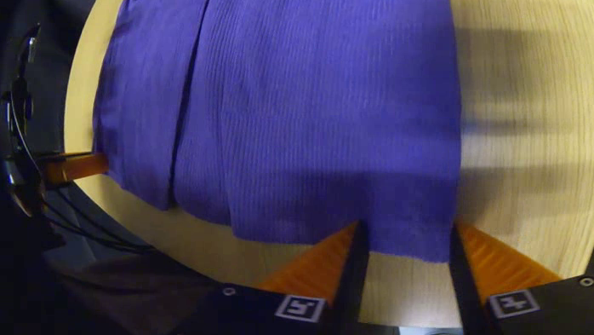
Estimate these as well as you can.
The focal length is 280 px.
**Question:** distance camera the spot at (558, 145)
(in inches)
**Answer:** 3.5

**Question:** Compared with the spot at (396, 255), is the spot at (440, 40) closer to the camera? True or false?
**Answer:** true

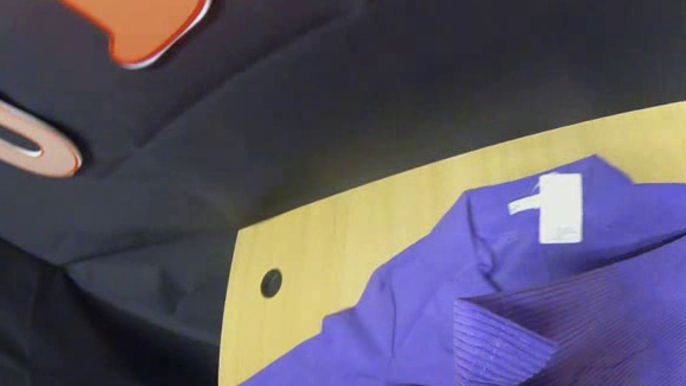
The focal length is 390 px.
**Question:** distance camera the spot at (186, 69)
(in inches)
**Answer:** 12.4

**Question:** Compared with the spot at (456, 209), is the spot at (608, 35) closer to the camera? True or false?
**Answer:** true

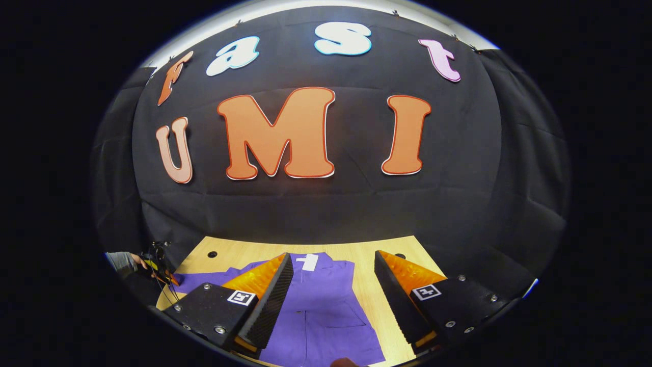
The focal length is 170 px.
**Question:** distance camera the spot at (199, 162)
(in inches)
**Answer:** 18.1

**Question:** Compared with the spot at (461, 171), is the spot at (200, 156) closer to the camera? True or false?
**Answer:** true

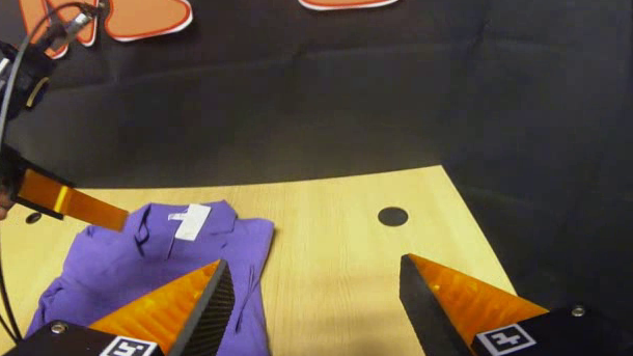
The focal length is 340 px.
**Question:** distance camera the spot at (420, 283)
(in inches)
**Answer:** 5.2

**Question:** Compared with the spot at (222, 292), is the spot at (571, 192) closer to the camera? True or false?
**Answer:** false

